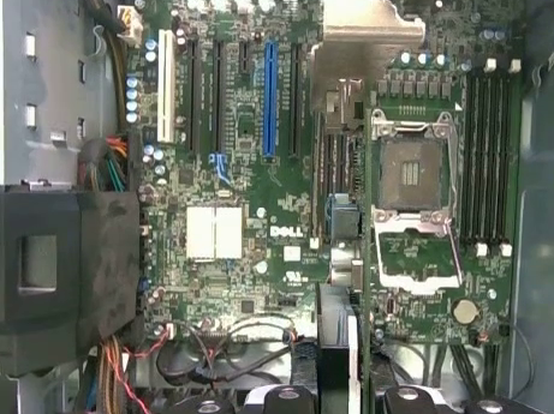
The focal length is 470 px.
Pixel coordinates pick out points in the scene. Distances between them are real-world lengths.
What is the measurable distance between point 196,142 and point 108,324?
0.15 m

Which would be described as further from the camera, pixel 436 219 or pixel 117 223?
pixel 436 219

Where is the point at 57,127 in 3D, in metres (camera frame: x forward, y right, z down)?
(0.301, -0.134, -0.049)

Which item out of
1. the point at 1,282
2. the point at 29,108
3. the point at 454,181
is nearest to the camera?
the point at 1,282

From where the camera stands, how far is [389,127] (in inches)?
14.88

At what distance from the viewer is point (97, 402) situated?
0.32 meters

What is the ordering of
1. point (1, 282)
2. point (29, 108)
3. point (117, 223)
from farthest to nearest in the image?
point (117, 223), point (29, 108), point (1, 282)

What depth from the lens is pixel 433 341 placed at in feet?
1.27

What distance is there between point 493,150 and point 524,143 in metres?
0.03

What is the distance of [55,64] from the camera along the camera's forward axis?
0.980 feet

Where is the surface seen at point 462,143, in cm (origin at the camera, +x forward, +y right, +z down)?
(37.7, 15.2, -5.2)

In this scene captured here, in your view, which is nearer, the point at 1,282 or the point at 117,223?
the point at 1,282

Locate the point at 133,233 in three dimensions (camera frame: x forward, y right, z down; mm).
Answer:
(359, -105, 20)

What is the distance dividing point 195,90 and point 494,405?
1.110ft

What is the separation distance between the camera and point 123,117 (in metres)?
0.38

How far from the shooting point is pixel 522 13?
1.214ft

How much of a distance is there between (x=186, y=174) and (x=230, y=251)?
7.1 centimetres

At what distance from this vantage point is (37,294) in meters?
0.26

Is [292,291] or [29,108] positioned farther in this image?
[292,291]

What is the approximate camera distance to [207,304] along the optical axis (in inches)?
15.54

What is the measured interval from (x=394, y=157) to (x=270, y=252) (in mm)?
127

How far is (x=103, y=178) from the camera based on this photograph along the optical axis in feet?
1.11

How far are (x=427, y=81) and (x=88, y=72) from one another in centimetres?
25.6
